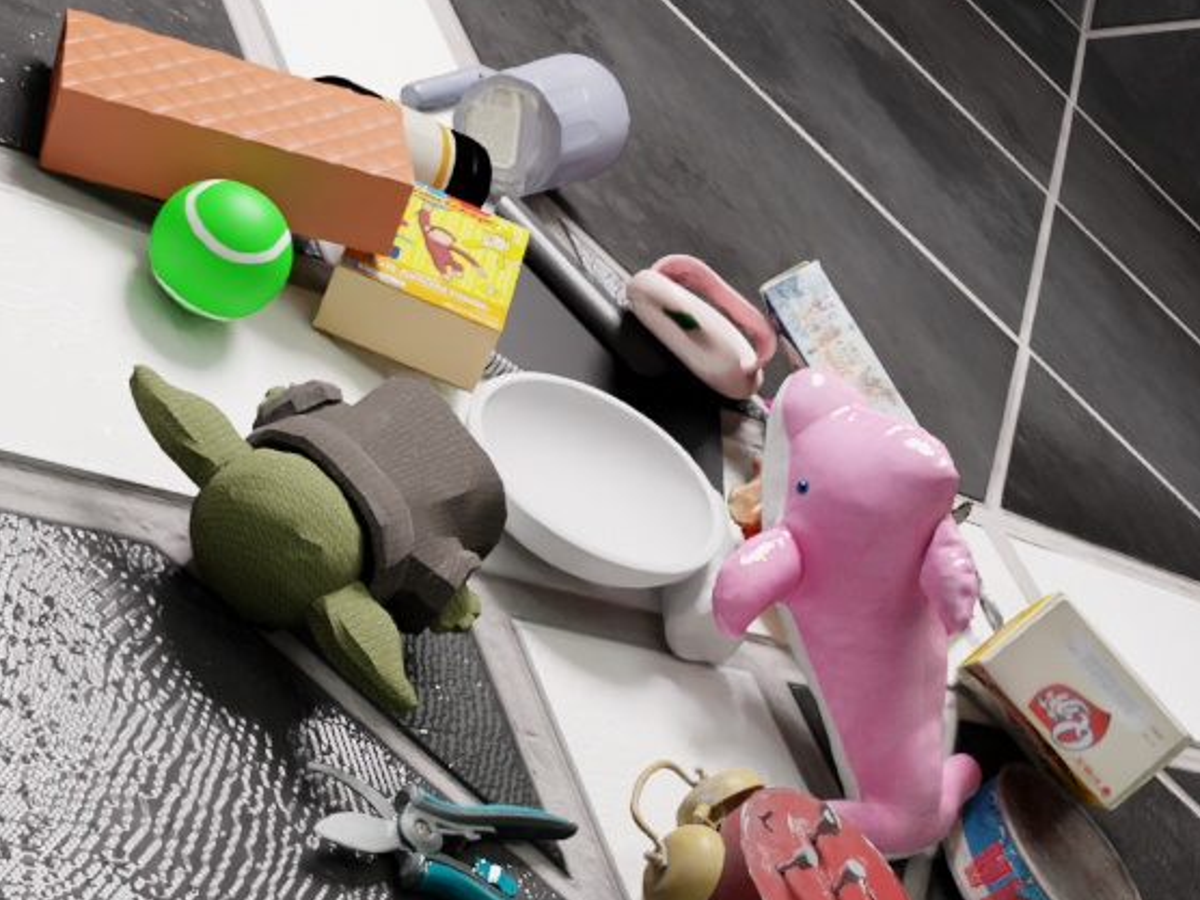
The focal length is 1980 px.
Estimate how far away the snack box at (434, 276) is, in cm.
106.0
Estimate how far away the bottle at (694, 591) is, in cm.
108.3
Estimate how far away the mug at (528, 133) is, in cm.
129.1
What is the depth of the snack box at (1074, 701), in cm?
115.8
